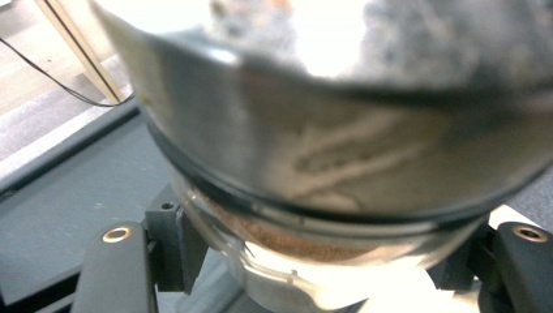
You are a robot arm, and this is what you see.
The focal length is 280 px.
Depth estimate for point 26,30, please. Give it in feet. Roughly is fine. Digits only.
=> 5
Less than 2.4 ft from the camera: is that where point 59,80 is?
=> no
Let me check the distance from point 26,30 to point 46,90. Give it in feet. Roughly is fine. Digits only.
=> 1
